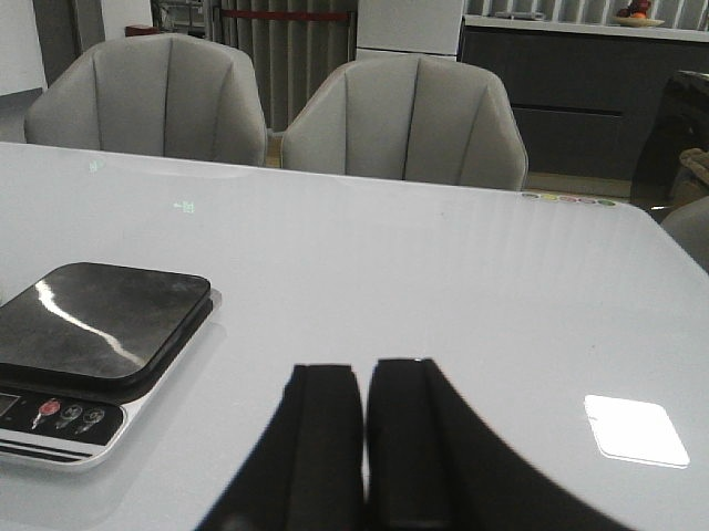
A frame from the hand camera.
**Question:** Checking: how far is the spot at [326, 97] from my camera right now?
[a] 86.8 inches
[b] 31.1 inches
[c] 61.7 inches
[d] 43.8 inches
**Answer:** [d] 43.8 inches

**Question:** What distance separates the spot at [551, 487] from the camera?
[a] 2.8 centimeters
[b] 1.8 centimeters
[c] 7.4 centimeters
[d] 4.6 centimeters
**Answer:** [c] 7.4 centimeters

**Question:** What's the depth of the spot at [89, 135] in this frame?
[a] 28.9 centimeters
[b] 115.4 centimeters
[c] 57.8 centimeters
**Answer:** [b] 115.4 centimeters

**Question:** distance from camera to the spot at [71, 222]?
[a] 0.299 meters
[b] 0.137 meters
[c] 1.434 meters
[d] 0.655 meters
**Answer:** [d] 0.655 meters

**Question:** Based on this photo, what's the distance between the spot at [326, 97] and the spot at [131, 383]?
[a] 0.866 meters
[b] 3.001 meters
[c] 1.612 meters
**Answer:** [a] 0.866 meters

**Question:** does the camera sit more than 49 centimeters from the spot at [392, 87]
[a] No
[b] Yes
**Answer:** [b] Yes

